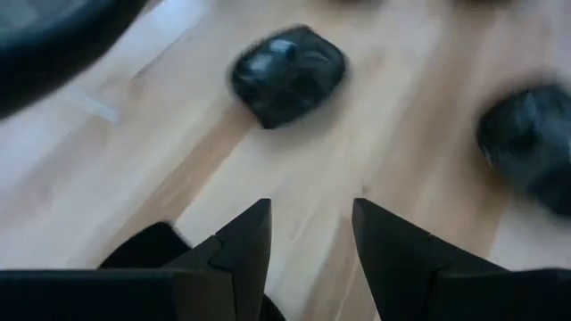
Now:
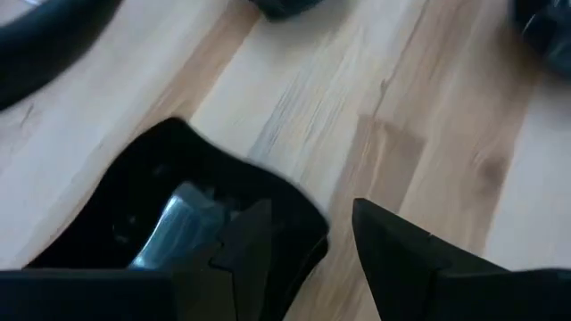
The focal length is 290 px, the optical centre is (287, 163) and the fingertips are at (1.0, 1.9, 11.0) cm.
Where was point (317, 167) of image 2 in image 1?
[296, 268]
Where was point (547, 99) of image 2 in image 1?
[518, 216]
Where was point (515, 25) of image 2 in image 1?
[482, 147]
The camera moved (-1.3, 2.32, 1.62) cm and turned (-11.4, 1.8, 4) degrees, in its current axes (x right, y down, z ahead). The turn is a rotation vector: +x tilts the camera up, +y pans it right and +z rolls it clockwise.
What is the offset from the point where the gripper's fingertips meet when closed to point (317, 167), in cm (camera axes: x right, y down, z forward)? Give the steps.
Match in image 1: (296, 268)
Lens distortion: small
With the camera's turn undone = (296, 268) rotated by (11.4, -1.8, -4) degrees = (292, 206)
Disparity in y = 206 - 167 = 39 px
Pixels from centre = 206 - 163 = 43 px
Depth = (focal length * move down - pixels from centre * move ahead) / disparity = (290 * 2.32 - 43 * 1.62) / 39 = (672.8 - 69.66) / 39 = 603.14 / 39 = 15.5 cm
Right of the camera = (x - centre x) * depth / focal length = (317 - 287) * 15.5 / 290 = 1.6 cm
Down from the camera = (y - centre y) * depth / focal length = (167 - 163) * 15.5 / 290 = 0.2 cm
From the fingertips = (right, down, depth) - fingertips = (1.6, 0.2, 15.5) - (1.0, 1.9, 11.0) = (0.6, -1.7, 4.5) cm
Would closing now pinch that exact spot? no
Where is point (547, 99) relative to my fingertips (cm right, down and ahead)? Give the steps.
Match in image 1: (518, 216)
Lens distortion: small
With the camera's turn undone = (518, 216) rotated by (11.4, -1.8, -4) degrees = (502, 142)
Disparity in x = 502 - 547 = -45 px
Pixels from centre = 502 - 287 = 215 px
Depth = (focal length * move right - pixels from centre * move ahead) / disparity = (290 * (-1.3) - 215 * 1.62) / (-45) = (-377 - 348.3) / (-45) = -725.3 / (-45) = 16.1 cm
Right of the camera: about 14.6 cm
Down from the camera: about -3.6 cm
From the fingertips = (right, down, depth) - fingertips = (14.6, -3.6, 16.1) - (1.0, 1.9, 11.0) = (13.6, -5.5, 5.1) cm
Would closing now pinch that exact spot? no
